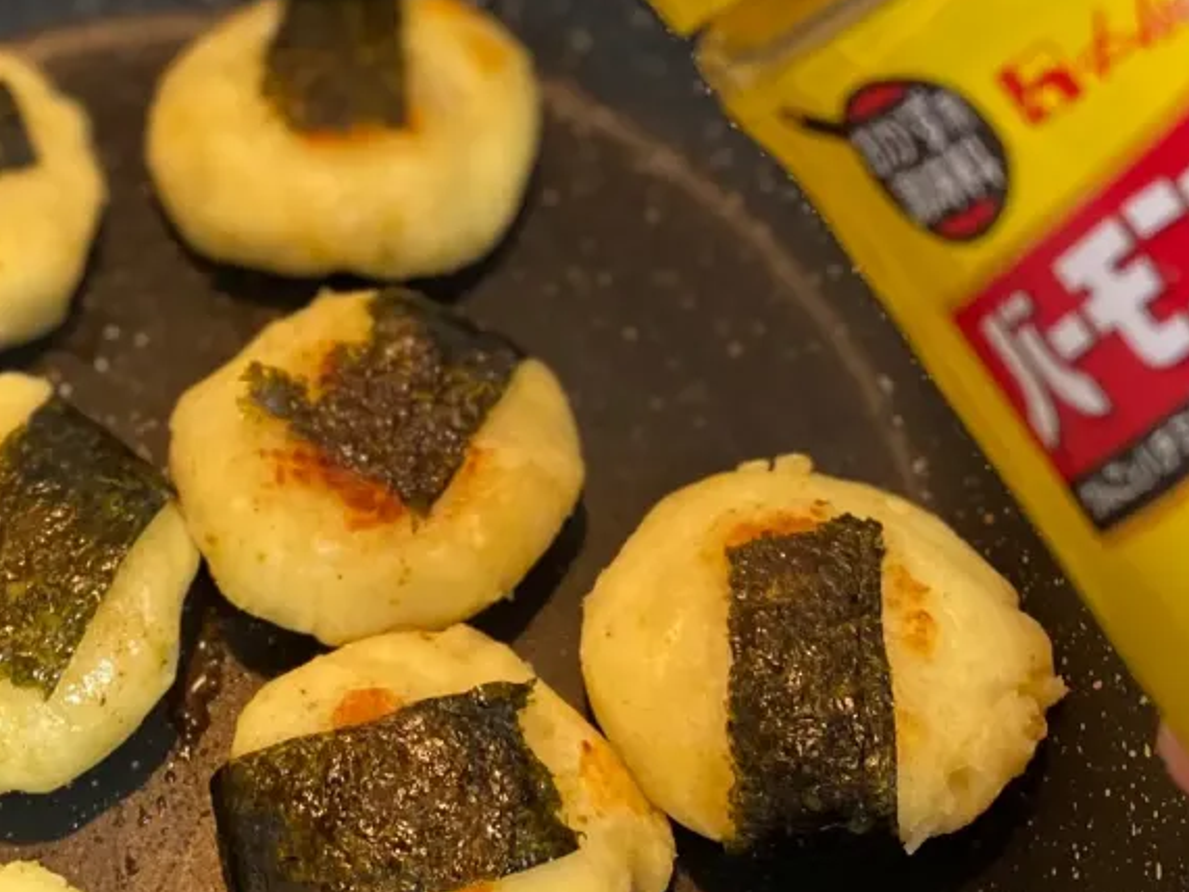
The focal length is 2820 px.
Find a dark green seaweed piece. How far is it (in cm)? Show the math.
Location: (382, 815)
Edges: (228, 870), (540, 761)
Size in the image = √((540 - 228)² + (870 - 761)²) = 330 px
Physical size ≈ 3.8 cm
Distance = focal length · physical size / size in the image = 2820 · 3.8 / 330 = 32.5 cm
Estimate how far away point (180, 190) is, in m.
0.38
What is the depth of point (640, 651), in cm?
33.5
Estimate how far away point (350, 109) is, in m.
0.37
